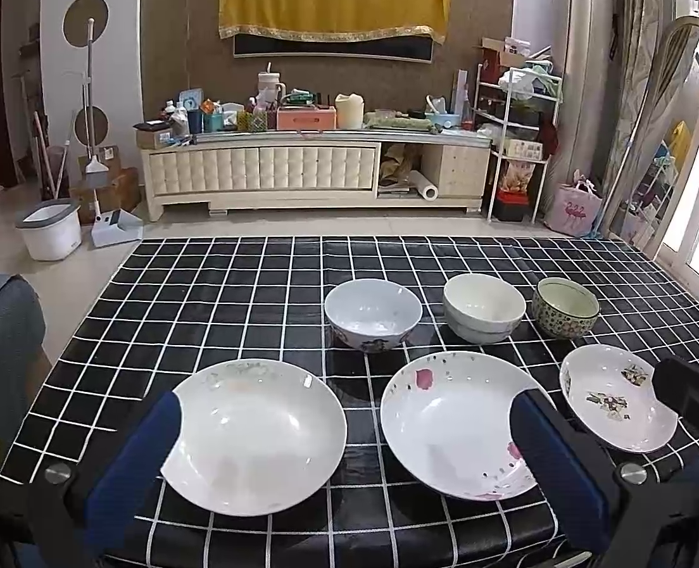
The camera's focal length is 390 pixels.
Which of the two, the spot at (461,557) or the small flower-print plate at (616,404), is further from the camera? That would be the small flower-print plate at (616,404).
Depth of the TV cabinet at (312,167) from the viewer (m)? 1.725 meters from the camera.
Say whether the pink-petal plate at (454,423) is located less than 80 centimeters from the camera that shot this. Yes
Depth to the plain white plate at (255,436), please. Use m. It's 0.326 meters away.
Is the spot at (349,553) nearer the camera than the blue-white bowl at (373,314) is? Yes
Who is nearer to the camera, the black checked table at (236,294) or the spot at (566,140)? The black checked table at (236,294) is nearer the lens.
